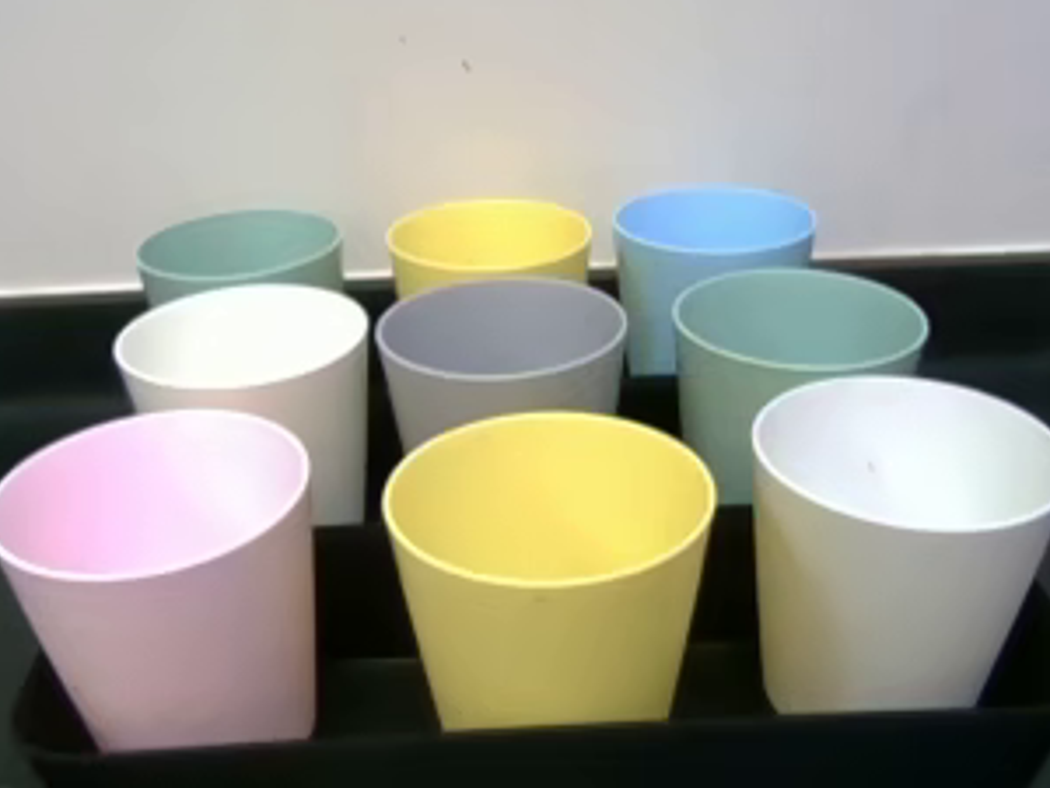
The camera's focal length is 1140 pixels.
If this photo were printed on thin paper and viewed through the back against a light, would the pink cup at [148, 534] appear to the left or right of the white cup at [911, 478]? right
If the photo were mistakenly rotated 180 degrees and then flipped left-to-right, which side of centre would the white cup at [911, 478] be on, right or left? right
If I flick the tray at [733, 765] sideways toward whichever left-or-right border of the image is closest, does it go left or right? right
